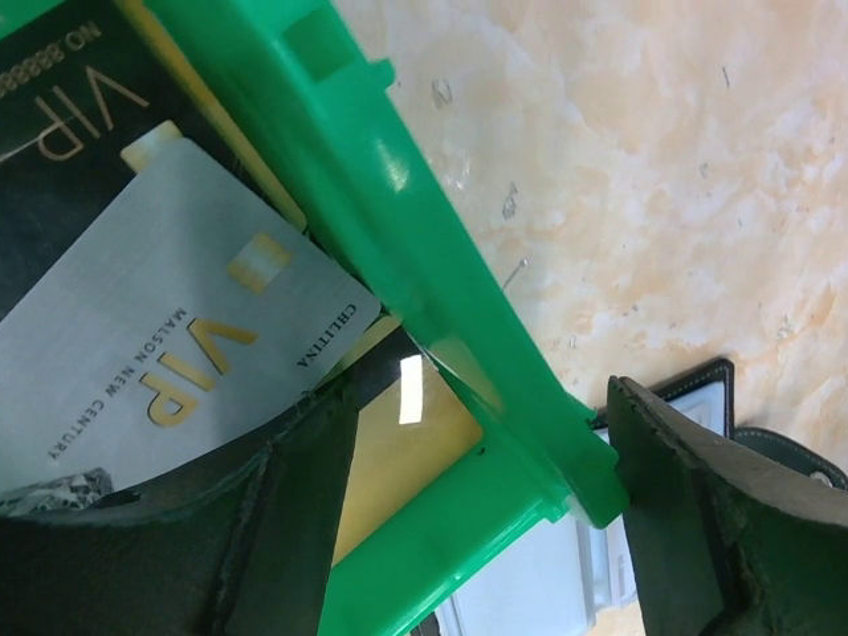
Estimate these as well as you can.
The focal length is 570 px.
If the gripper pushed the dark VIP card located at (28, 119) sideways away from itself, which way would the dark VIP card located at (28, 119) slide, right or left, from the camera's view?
left

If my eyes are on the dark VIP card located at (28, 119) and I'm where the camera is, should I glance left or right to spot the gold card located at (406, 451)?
right

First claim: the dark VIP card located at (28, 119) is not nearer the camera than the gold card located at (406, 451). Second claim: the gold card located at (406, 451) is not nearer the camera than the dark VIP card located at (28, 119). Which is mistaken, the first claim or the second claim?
the first claim

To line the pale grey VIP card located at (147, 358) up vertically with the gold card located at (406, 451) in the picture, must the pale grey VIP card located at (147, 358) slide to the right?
yes

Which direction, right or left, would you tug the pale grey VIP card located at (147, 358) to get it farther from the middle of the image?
left

